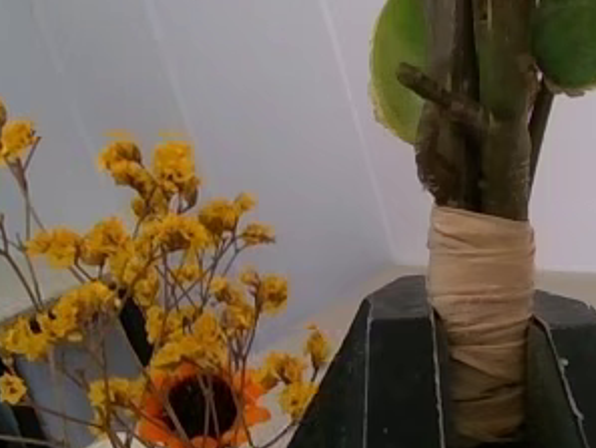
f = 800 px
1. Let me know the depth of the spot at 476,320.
It's roughly 8.0 cm from the lens.
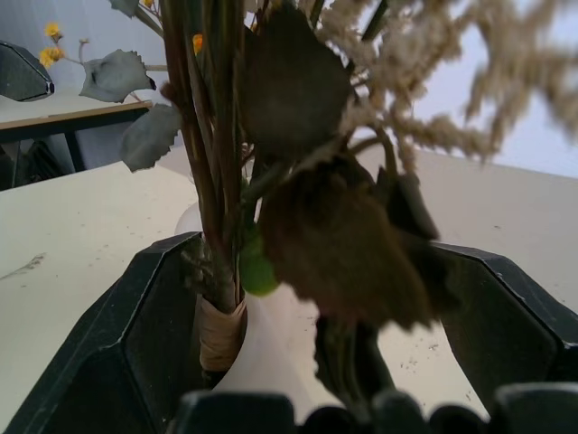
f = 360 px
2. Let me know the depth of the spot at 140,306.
It's roughly 6.4 cm from the lens.
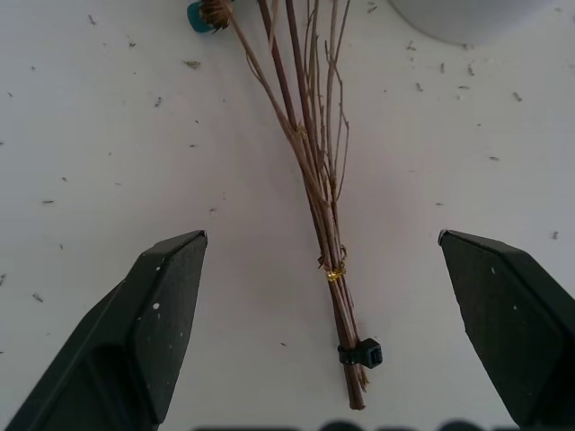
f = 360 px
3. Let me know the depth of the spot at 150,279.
It's roughly 7.0 cm from the lens.
